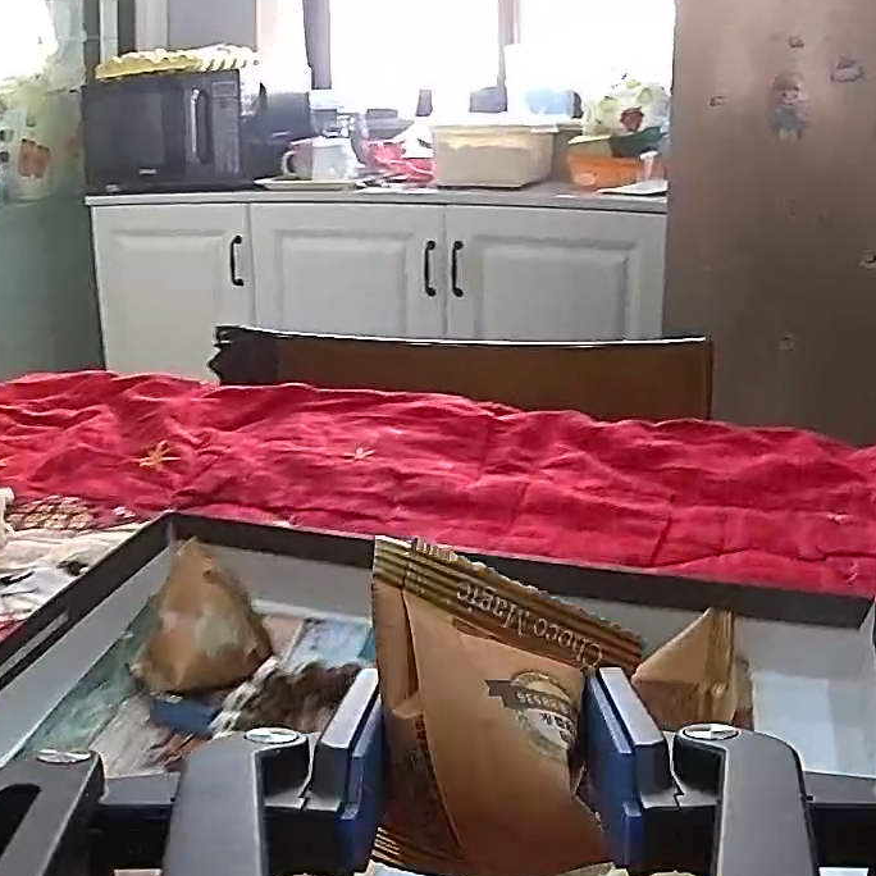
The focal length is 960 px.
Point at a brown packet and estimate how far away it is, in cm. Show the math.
Position in the image: (210, 639)
Edges: (154, 609), (272, 649)
Apparent span = sqrt((272 - 154)**2 + (649 - 609)**2) = 125 px
Actual span ~ 4.9 cm
Depth = focal length * actual span / apparent span = 960 * 4.9 / 125 = 37.6 cm
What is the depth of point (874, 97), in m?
1.236
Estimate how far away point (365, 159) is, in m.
2.013
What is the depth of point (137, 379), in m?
0.700
